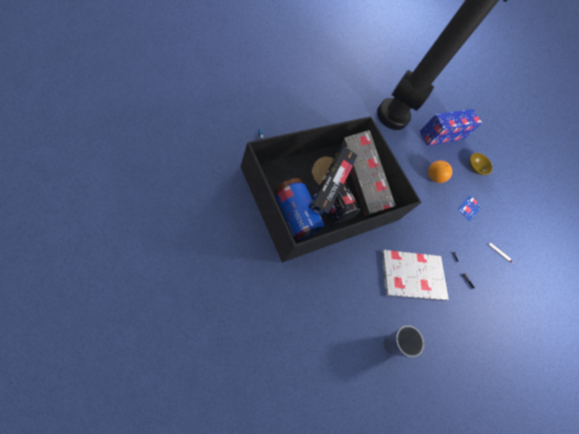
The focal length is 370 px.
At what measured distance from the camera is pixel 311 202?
0.955 metres

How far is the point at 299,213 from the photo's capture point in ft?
3.124

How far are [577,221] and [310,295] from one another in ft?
3.508

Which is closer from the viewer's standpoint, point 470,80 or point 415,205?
point 415,205

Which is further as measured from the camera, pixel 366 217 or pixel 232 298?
pixel 366 217

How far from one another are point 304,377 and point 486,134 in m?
1.119

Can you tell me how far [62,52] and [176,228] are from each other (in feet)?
2.039

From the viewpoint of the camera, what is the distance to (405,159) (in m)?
1.243

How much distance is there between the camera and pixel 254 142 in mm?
961

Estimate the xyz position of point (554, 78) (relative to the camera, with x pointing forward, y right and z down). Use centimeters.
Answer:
(169.7, 119.9, -62.9)

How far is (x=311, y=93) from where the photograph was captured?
1.252 m

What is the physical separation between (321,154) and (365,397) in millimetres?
681

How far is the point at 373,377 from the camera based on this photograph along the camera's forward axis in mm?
913

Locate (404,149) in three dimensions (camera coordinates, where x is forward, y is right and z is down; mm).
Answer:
(1260, 388, -227)

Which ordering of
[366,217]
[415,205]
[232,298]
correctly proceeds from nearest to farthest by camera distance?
[232,298] < [415,205] < [366,217]

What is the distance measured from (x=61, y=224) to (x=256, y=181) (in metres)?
0.469

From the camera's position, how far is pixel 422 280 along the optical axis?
3.444 feet

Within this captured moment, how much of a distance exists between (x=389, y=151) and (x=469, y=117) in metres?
0.407

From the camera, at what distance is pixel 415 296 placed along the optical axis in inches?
40.31

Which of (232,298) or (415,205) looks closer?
(232,298)

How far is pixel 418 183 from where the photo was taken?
1215 millimetres

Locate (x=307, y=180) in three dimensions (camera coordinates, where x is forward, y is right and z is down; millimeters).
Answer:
(1098, 52, -107)

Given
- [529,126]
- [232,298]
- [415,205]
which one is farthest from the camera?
[529,126]
